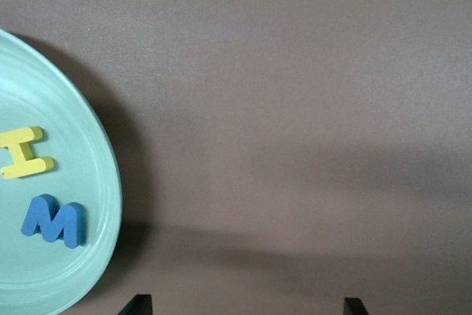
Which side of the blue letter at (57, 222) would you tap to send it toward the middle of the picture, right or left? left
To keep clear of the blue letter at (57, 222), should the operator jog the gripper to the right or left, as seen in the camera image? right
